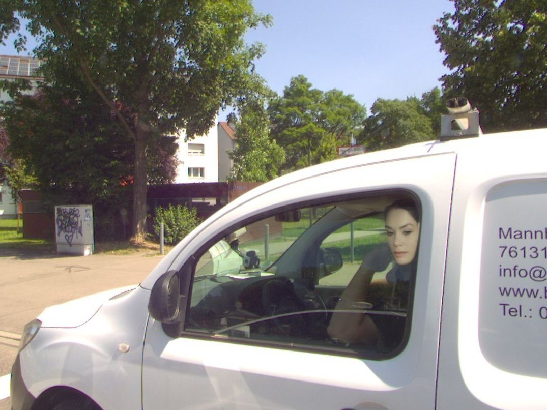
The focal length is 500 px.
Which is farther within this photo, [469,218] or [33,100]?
[33,100]

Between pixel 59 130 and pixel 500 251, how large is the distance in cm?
1538

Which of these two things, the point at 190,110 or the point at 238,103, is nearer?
the point at 190,110

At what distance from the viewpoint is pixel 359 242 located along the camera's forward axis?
5.87 feet

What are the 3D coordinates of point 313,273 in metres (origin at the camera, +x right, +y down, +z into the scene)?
(0.25, 0.44, 3.37)

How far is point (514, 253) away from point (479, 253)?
3.8 inches

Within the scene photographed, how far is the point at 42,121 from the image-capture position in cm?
1480

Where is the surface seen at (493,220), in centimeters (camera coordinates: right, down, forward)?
(66, 4, 166)

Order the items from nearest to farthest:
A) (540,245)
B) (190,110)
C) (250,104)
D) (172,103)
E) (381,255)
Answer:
(540,245) → (381,255) → (190,110) → (172,103) → (250,104)

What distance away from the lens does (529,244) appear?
1.58 meters

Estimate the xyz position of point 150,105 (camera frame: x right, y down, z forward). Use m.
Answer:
(-3.82, -2.97, 15.09)

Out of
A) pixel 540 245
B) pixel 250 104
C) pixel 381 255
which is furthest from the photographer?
pixel 250 104

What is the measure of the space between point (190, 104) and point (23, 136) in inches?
229

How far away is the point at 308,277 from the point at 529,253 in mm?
1952

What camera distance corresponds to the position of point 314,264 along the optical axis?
11.2 ft

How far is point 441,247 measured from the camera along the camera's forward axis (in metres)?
1.66

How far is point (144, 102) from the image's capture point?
1513cm

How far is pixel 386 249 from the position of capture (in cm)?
194

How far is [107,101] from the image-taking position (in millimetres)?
14950

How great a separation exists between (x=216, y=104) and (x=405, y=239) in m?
15.4

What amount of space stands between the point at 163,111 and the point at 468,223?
15.7 meters

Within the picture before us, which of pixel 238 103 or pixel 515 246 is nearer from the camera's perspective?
pixel 515 246

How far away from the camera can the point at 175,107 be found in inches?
611
